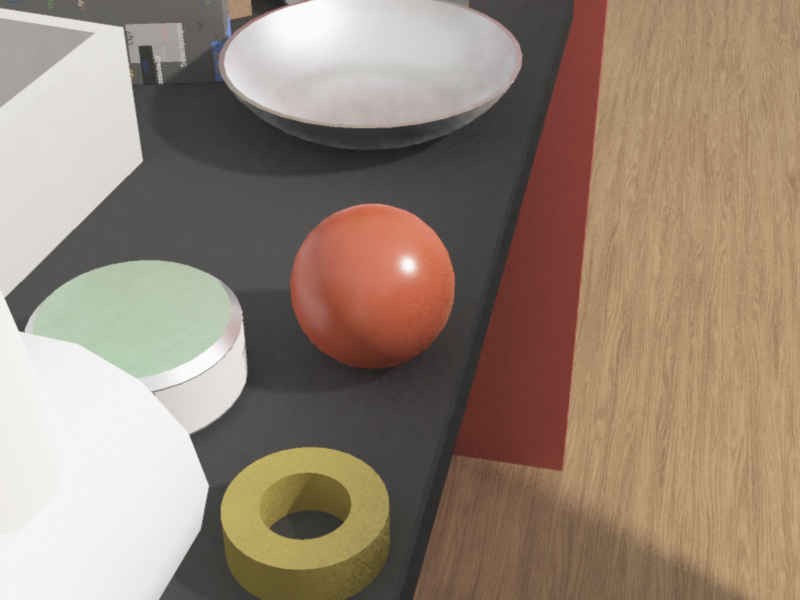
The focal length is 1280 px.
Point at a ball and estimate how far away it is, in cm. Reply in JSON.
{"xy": [372, 286], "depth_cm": 48.6}
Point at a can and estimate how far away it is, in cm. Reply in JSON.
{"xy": [157, 332], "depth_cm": 49.3}
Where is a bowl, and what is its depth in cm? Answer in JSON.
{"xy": [370, 69], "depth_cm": 74.0}
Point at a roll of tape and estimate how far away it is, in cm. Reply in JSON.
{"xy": [310, 560], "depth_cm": 42.1}
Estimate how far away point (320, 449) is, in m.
0.46
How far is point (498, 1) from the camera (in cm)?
82.6
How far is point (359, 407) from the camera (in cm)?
51.0
